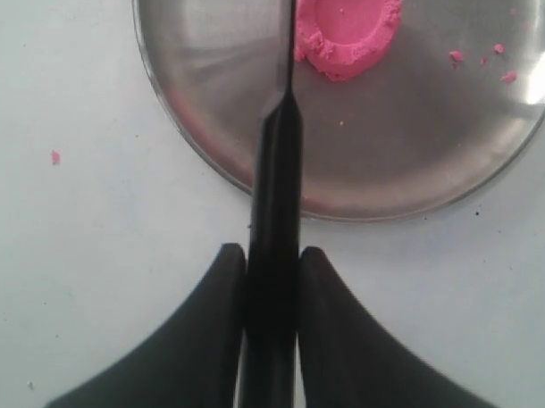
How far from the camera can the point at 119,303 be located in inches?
10.45

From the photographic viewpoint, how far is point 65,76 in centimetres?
27.7

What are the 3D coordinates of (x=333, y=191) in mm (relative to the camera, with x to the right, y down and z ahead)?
(37, -8, 263)

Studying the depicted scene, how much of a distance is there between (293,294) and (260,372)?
2.0 centimetres

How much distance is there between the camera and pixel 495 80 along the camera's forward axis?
0.905 feet

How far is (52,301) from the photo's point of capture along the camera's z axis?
0.26 metres

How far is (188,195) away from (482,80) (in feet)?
0.65

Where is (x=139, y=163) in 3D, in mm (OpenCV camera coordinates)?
(-82, -25, 274)

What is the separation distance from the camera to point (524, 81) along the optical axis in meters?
0.28

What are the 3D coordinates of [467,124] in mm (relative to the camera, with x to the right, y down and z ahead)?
(121, -49, 273)

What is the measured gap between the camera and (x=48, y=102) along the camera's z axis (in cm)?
27.5

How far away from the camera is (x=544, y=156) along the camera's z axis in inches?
11.35

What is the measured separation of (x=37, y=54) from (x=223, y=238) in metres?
0.17

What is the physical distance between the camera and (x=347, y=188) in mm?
264

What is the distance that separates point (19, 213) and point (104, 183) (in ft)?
0.17

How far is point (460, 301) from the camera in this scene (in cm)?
27.6

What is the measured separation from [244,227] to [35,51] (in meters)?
0.17

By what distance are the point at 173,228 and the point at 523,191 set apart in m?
0.22
